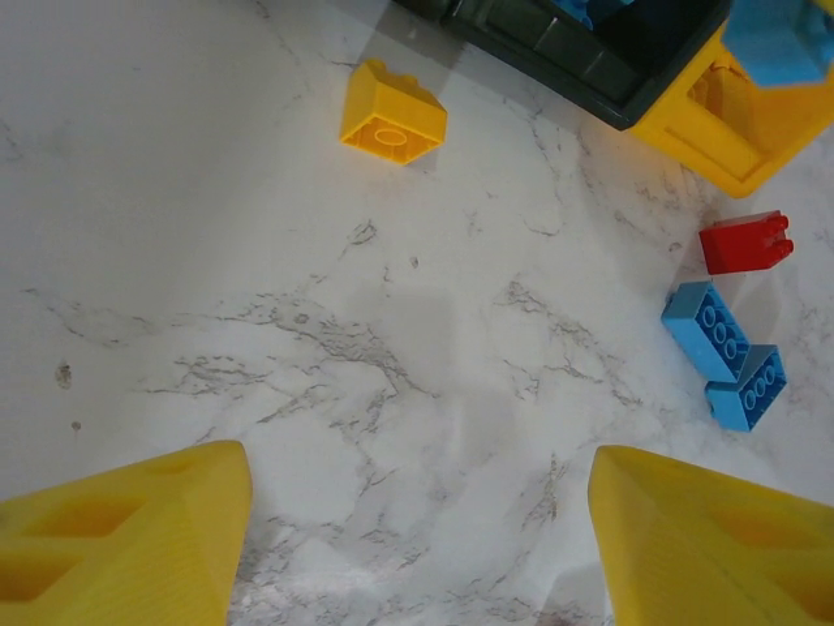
Prompt: Between the yellow lego at (395, 120) and the shorter blue lego at (739, 403), which object is the closer one to the gripper's fingertips?
Response: The yellow lego

Prompt: Say right or left: where is the yellow bin at (734, 131) relative to the gripper jaws in the photo?
Response: Right

Prompt: The yellow lego at (395, 120): which way does the red lego at (743, 244) have to move to get there, right or left?
Response: Left

